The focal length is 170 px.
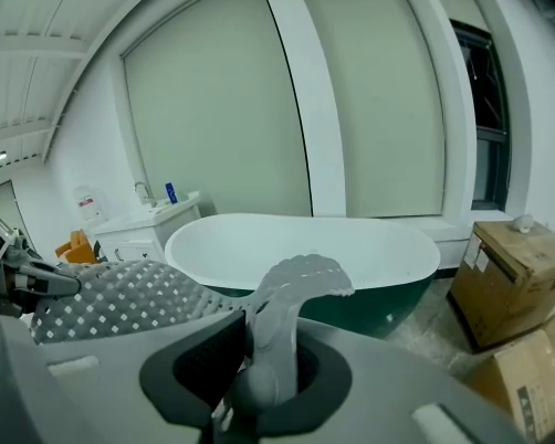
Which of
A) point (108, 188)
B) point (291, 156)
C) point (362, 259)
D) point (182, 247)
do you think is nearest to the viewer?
point (182, 247)

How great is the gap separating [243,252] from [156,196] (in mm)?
1129

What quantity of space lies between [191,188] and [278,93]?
97.7 cm

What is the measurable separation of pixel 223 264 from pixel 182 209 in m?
0.463

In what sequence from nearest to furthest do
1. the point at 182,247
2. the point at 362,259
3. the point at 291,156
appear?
the point at 182,247 < the point at 362,259 < the point at 291,156

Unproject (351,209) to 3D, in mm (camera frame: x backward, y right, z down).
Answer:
(-1104, 498, -88)

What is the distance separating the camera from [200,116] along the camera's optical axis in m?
1.058

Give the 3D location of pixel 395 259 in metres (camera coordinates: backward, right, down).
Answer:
(-0.762, 0.602, 0.179)

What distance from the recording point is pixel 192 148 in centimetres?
116.2

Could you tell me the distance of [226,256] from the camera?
964mm

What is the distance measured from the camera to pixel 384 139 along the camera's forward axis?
0.904 m

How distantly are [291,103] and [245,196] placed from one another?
711mm

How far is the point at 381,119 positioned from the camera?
0.864 meters

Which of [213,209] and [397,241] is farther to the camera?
[213,209]

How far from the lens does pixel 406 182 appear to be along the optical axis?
965 millimetres

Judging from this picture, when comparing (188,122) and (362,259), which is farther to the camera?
(188,122)

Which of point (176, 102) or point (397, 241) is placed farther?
point (176, 102)

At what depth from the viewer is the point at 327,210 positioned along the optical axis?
102.2 centimetres

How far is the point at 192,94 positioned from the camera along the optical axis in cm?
99.6

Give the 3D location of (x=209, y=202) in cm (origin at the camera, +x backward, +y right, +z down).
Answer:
(-131.2, -56.1, -16.6)

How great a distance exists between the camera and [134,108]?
1.086m

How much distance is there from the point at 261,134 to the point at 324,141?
43.0cm

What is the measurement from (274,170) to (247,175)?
0.673 feet
